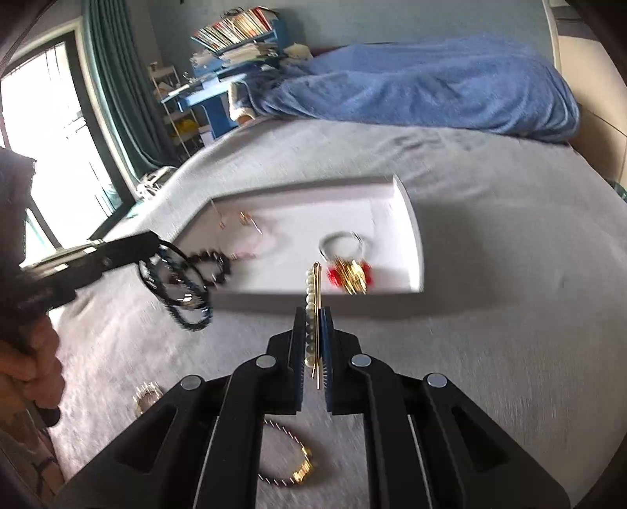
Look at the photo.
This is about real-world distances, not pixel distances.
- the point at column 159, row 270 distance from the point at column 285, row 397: 24.4 cm
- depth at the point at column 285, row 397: 6.7 cm
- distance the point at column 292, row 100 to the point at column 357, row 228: 76.8 cm
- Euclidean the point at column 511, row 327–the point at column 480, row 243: 11.2 cm
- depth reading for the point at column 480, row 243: 22.5 cm
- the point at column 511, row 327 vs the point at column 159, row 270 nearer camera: the point at column 511, row 327
